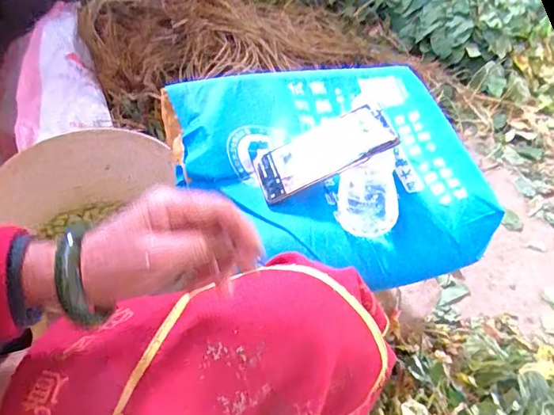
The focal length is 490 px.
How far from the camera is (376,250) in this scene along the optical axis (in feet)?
1.77

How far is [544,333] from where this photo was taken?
2.855 feet

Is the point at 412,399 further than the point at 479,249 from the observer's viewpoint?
Yes

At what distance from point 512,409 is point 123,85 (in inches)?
37.44

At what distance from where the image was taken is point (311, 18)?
139.3cm

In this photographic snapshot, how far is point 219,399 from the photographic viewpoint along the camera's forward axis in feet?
1.19

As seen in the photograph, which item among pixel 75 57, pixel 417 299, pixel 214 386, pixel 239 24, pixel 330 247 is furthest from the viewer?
pixel 239 24

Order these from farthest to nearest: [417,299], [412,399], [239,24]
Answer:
[239,24] → [417,299] → [412,399]

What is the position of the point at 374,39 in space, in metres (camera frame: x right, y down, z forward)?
(0.280, -0.479, 1.405)

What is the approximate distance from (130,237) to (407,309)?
2.334 ft

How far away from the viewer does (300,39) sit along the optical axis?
52.61 inches

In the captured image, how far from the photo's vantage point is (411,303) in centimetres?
91.5

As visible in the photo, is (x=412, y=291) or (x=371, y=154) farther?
(x=412, y=291)

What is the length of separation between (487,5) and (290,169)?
3.190 ft

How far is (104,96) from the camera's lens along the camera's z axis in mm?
1062

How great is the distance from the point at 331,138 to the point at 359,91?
14.7 centimetres

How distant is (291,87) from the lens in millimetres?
651

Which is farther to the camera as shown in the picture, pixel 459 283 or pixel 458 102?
pixel 458 102

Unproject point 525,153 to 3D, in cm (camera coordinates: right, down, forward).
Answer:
(59.2, -12.9, 117.1)

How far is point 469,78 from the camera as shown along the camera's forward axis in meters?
1.28

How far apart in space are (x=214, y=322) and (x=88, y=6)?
1.05 metres

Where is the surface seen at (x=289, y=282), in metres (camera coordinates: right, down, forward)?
(0.010, 0.059, 0.389)

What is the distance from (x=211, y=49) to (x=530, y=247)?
2.752ft
